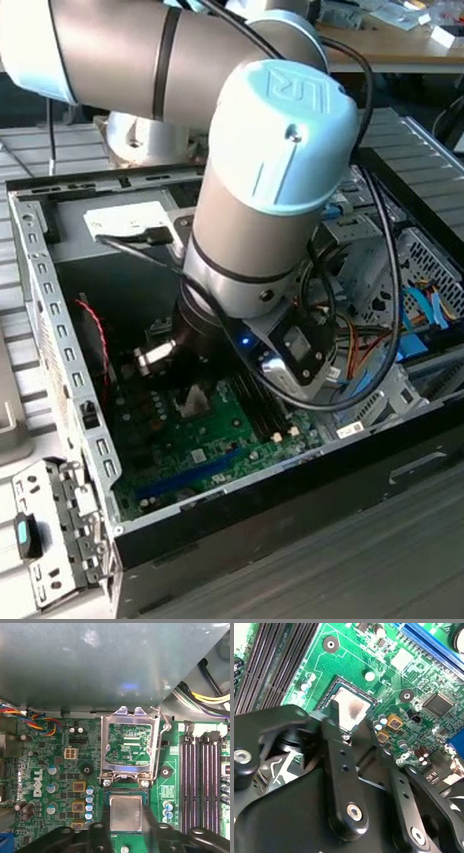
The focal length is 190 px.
<question>Estimate depth: the cpu at (x=351, y=710). In cm, please. A rough figure will do. Don't use digits.</question>
<answer>sixteen centimetres</answer>
<question>What's nearer the camera in this picture, point (x=443, y=728) or point (x=376, y=808)?</question>
<answer>point (x=376, y=808)</answer>
<question>Tell me whether point (x=397, y=678) is closer to the camera than point (x=280, y=793). Return a boolean.</question>
<answer>false</answer>
<question>i need the depth for point (x=242, y=798)
In cm, please. A rough figure will do. Don't use digits.</question>
<answer>six centimetres</answer>
<question>Can you tell if point (x=397, y=678) is more than 40 centimetres away from the camera? Return a boolean.</question>
<answer>false</answer>
<question>Checking: how far is point (x=445, y=673) from my camera right now in cm? A rough figure will do. Don't use digits.</question>
<answer>fifteen centimetres</answer>
